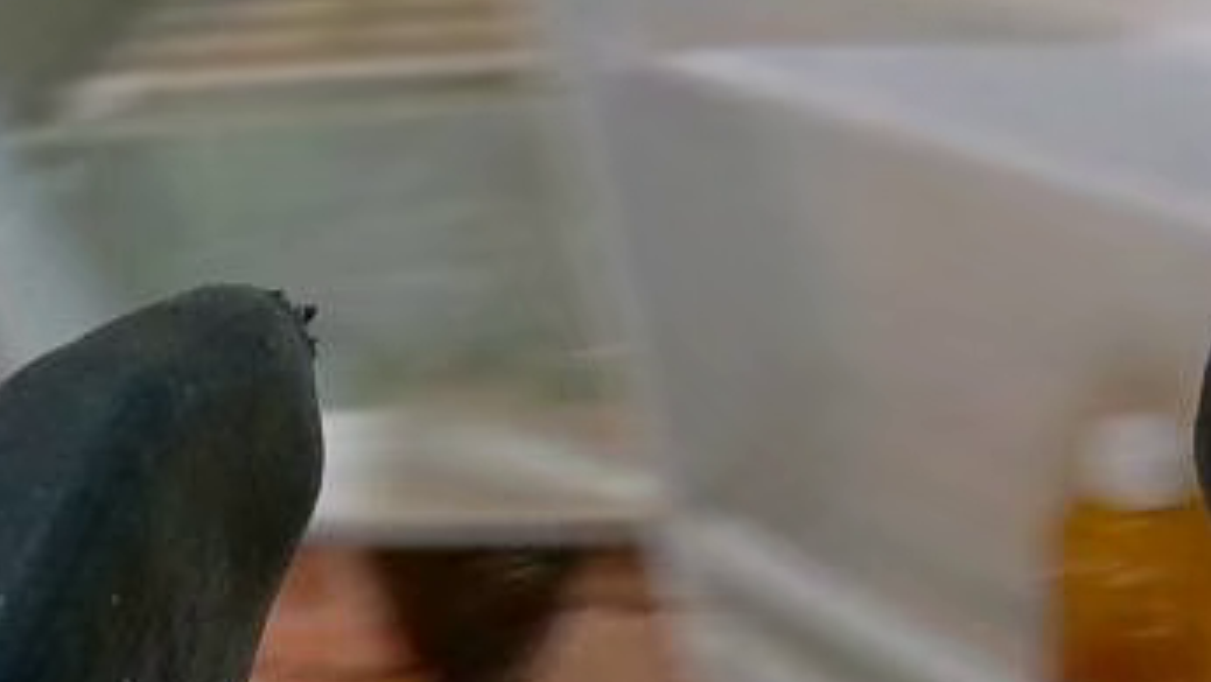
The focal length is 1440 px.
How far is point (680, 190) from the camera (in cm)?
48.5
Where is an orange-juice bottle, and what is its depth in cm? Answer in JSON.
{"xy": [1142, 564], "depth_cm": 46.5}
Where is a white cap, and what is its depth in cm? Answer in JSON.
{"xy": [1135, 459], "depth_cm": 45.7}
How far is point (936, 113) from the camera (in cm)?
39.1
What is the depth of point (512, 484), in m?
0.838
